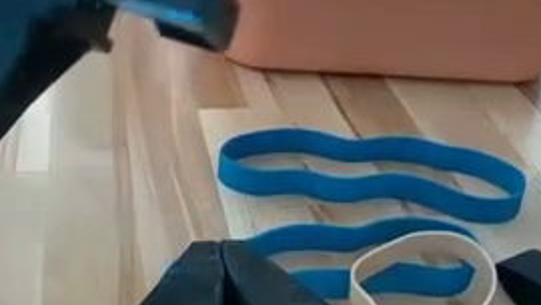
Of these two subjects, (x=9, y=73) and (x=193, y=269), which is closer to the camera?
(x=193, y=269)

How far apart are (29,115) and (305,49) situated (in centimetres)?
17.9

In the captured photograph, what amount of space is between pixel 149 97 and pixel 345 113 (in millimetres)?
121

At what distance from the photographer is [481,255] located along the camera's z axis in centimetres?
30.1

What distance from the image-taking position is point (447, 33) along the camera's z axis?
1.425 feet

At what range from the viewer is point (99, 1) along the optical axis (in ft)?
0.628

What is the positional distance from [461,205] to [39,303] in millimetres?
211

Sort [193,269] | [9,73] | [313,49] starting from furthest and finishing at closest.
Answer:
[313,49] → [9,73] → [193,269]

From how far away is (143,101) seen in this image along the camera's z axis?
0.396 m

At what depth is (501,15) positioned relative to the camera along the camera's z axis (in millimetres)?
430

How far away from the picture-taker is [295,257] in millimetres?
305

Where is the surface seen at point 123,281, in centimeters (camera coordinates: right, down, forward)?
(-6.5, 5.7, 27.8)

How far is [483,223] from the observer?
34.6 cm

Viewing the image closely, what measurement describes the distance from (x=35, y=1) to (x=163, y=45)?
264mm

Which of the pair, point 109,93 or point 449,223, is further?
point 109,93

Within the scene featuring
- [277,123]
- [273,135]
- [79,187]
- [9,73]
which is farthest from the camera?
[277,123]

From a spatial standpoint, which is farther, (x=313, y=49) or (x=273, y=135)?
(x=313, y=49)

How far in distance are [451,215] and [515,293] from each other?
55 mm

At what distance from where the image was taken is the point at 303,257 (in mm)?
306

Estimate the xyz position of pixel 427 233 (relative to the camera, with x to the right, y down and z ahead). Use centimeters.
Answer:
(6.8, 3.6, 30.0)

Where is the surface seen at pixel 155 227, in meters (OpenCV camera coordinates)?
(-0.056, 0.036, 0.309)

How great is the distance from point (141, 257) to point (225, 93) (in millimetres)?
153

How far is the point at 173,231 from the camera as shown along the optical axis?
1.010 ft
